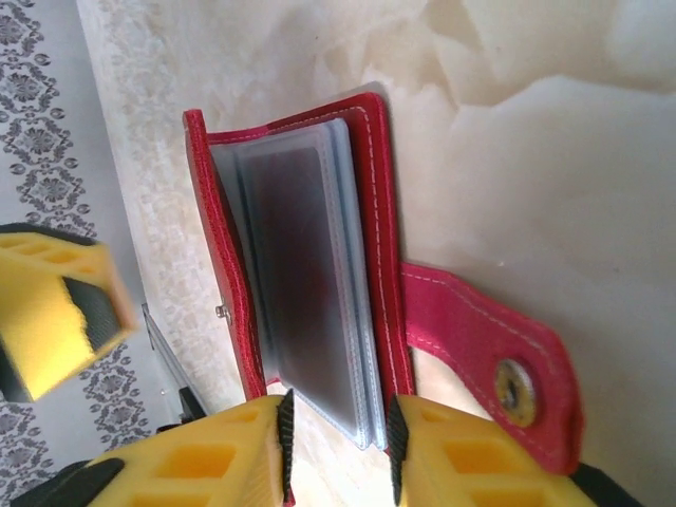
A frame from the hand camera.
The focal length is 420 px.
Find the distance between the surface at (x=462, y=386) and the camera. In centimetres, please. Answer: 9.9 centimetres
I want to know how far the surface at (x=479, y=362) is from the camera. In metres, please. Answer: 0.079 metres
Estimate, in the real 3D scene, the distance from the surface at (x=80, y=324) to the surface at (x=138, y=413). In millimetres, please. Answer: 635 millimetres
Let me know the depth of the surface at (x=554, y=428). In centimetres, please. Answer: 6.1 centimetres
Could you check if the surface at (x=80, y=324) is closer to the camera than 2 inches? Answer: no
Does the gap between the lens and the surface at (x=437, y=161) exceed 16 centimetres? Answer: no
